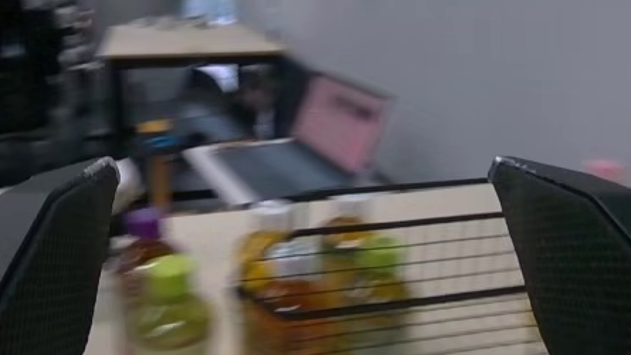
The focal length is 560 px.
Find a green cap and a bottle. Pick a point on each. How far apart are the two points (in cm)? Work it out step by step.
Green cap: pixel (170, 270), depth ≈ 38.6 cm
Bottle: pixel (170, 334), depth ≈ 38.2 cm
Offset across the image ≈ 4.3 cm
Depth offset = 38.6 − 38.2 = 0.4 cm
Straight-line distance = √(offset across the image² + depth offset²) = √(4.3² + 0.4²) = 4.3 cm
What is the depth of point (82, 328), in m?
0.083
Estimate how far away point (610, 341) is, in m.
0.071
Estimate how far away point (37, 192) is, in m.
0.077
